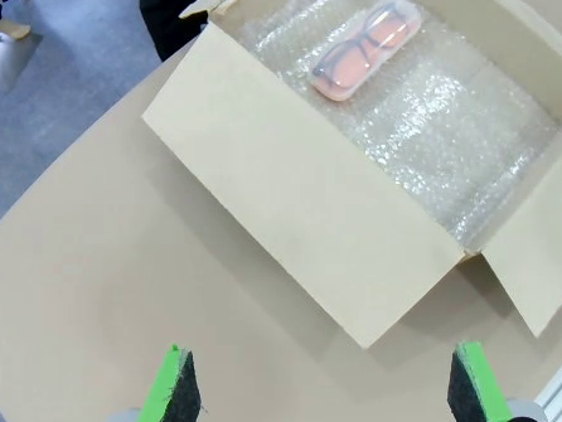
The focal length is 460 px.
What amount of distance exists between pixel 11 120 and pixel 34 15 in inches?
21.61

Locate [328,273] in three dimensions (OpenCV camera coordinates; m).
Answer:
(0.042, 0.056, 0.406)

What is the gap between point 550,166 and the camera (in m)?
0.39

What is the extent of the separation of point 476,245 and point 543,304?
0.09m

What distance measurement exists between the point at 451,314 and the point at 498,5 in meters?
0.35

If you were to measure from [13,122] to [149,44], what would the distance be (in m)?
0.64

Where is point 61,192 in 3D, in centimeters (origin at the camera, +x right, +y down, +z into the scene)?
(-27.1, -2.5, 52.0)

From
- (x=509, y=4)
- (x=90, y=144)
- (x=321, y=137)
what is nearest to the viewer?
(x=321, y=137)

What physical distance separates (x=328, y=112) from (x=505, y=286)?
0.27m

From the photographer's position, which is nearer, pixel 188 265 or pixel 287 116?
pixel 287 116

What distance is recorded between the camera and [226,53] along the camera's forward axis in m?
0.44

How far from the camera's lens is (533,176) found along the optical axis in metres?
0.41

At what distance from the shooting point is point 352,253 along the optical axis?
398 millimetres

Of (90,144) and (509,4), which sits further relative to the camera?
(90,144)

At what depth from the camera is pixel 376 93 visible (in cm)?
51.3

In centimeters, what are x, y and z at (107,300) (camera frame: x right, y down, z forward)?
(-19.5, 9.8, 48.1)

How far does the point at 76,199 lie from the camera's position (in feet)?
1.69

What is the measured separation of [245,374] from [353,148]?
0.25m

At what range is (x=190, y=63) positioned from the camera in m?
0.46

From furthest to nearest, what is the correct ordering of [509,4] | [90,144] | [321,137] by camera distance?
[90,144]
[509,4]
[321,137]

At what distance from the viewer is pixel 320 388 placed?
441 millimetres

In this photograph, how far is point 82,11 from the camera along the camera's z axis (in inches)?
68.39
